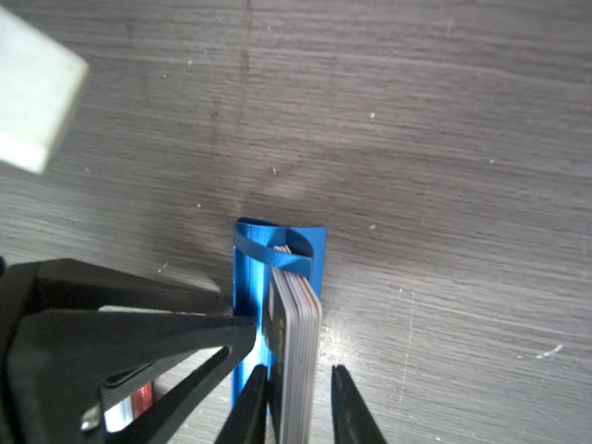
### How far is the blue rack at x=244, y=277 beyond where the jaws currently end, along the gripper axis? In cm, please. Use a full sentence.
The approach depth from the fingertips to the blue rack at x=244, y=277 is about 4 cm.

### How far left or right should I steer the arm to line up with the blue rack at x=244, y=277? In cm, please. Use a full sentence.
The lateral offset of the blue rack at x=244, y=277 from the gripper fingertips is 3 cm to the left.

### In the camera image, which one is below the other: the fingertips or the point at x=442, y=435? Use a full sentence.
The point at x=442, y=435 appears below the fingertips in the camera image.

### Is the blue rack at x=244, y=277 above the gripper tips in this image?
Yes.

